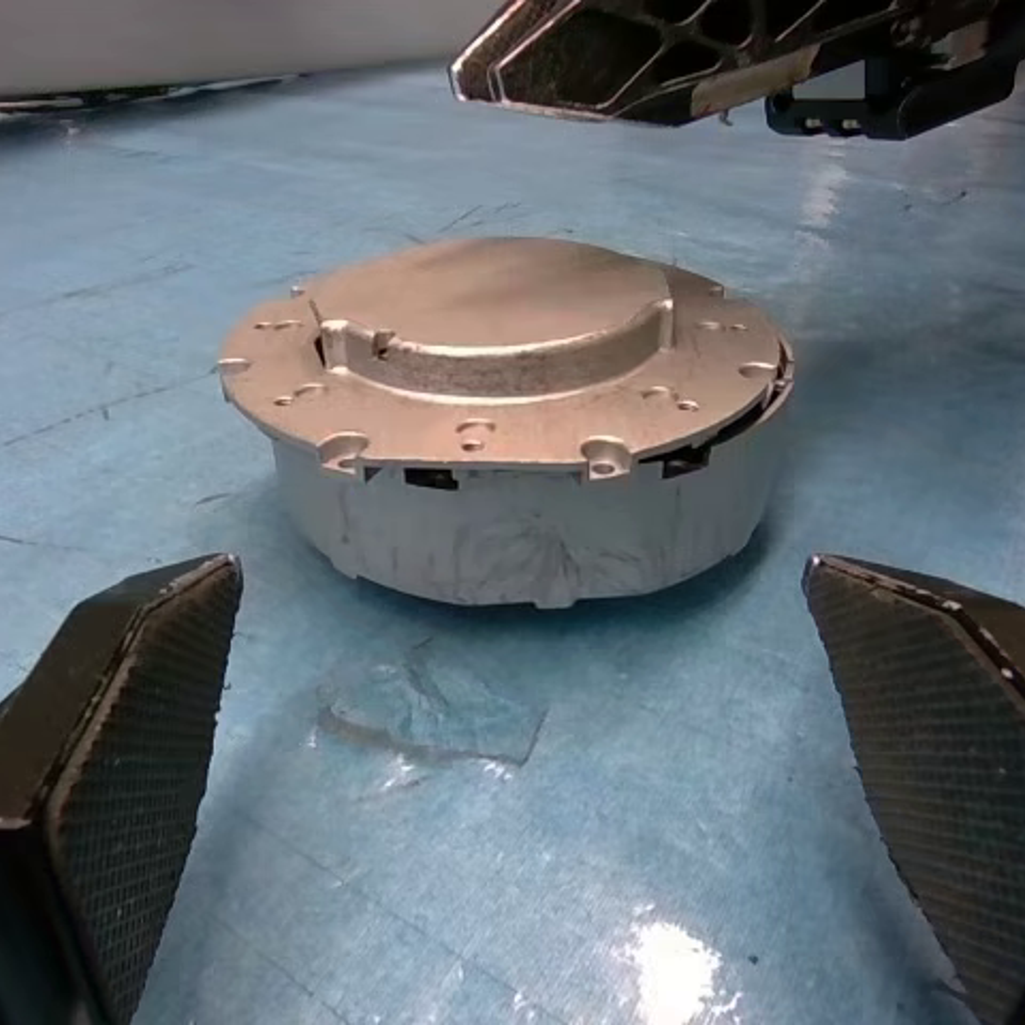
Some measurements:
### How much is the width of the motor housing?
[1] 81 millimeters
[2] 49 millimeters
[1] 81 millimeters

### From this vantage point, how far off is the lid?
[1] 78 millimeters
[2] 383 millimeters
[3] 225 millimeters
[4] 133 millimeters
[4] 133 millimeters

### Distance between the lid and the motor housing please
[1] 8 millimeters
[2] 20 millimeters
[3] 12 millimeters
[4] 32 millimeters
[4] 32 millimeters

